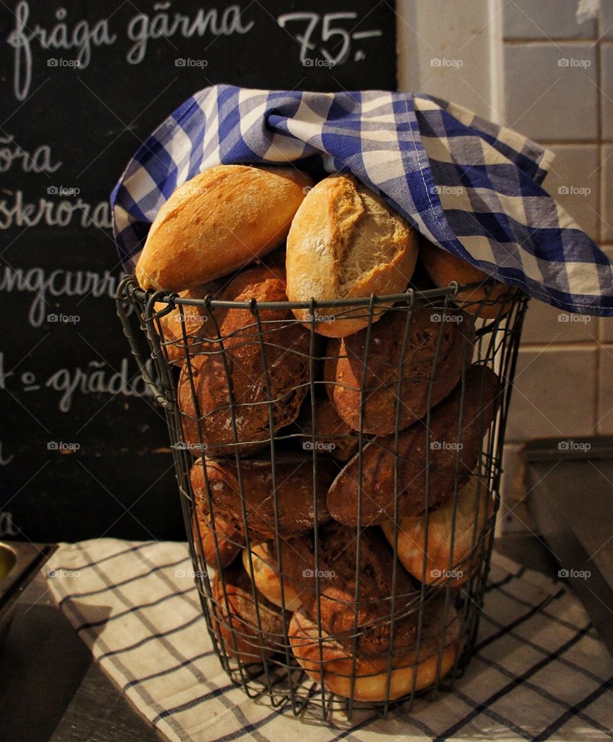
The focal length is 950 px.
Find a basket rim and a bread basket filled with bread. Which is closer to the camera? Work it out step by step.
Basket rim: at (313, 302), depth ~ 62.6 cm
Bread basket filled with bread: at (326, 384), depth ~ 71.2 cm
Depths: 62.6 < 71.2
Closer to the camera: basket rim
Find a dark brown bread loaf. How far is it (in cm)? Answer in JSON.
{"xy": [246, 370], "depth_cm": 68.9}
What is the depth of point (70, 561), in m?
0.971
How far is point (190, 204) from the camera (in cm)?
69.1
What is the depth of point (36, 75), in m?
0.937
